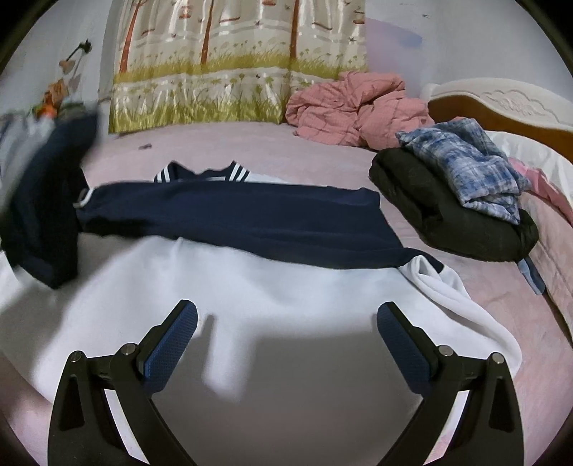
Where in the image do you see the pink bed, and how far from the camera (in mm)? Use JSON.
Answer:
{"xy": [250, 151], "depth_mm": 571}

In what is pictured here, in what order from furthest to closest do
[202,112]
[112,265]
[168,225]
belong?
[202,112], [168,225], [112,265]

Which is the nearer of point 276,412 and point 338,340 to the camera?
point 276,412

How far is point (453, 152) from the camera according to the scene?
22.4 centimetres

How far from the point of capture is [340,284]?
157 millimetres

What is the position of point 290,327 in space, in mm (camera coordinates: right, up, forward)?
(3, -54, 126)

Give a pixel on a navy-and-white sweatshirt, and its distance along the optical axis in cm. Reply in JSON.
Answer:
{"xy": [250, 286], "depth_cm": 14.9}

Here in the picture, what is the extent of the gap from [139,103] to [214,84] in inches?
18.69

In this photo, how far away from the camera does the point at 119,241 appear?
0.563ft

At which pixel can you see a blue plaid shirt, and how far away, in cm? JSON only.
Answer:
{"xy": [465, 161], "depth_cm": 20.8}

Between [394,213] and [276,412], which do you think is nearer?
[276,412]

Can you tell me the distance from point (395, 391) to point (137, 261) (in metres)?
0.203

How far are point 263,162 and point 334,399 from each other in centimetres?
47.8

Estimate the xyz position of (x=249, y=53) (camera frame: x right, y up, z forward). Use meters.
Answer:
(-0.188, 0.956, 0.825)

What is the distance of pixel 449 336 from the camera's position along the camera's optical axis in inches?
4.39

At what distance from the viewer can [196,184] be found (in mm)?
268

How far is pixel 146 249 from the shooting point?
164 millimetres

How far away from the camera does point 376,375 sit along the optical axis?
10.0 centimetres

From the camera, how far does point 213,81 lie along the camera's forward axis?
0.944 m

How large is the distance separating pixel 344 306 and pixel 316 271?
3.8 cm
